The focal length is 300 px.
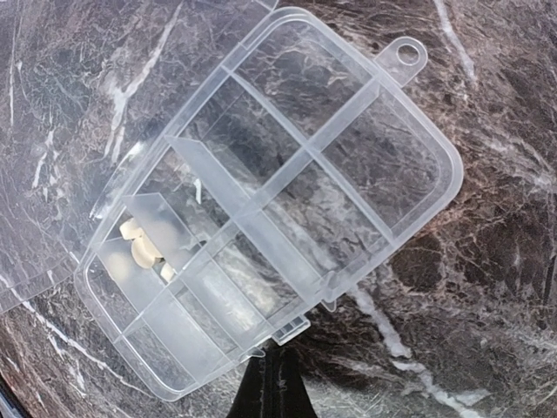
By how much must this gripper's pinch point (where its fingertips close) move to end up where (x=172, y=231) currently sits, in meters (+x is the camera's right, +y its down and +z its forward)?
(-0.033, -0.045, 0.004)

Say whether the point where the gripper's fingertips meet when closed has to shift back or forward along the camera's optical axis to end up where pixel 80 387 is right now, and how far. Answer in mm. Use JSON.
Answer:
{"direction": "forward", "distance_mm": 54}

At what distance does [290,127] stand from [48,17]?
6.89 inches

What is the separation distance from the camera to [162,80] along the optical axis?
0.099m

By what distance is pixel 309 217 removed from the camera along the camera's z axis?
0.088 m

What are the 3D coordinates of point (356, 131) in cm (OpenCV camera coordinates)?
(2.5, -2.2, 8.1)

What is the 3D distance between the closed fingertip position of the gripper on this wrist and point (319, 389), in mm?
22

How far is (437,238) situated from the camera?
0.077m

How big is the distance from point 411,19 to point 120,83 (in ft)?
0.363

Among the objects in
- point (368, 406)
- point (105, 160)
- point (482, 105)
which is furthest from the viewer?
point (105, 160)

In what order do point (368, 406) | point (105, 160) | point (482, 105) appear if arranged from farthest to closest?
point (105, 160)
point (368, 406)
point (482, 105)

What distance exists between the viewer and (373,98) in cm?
7.8

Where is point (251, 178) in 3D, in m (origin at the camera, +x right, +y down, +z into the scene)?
(-0.006, -0.010, 0.092)

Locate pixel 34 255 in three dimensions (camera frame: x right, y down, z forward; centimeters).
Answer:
(-14.5, 2.8, 14.3)

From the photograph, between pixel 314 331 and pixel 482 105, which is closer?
pixel 482 105

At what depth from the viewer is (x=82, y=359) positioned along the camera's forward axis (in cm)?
14.0

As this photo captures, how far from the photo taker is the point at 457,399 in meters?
0.078

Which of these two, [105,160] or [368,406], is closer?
[368,406]

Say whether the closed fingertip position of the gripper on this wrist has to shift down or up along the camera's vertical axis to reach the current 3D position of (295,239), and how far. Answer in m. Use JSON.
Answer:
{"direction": "up", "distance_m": 0.043}

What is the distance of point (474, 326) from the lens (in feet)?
0.246

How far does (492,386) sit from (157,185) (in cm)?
14.3

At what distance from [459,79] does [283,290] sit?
0.274 ft

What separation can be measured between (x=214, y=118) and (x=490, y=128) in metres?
0.086

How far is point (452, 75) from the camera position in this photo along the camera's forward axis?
7.0 cm

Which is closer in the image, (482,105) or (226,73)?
(482,105)

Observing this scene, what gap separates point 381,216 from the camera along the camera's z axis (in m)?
0.081

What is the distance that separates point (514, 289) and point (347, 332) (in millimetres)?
57
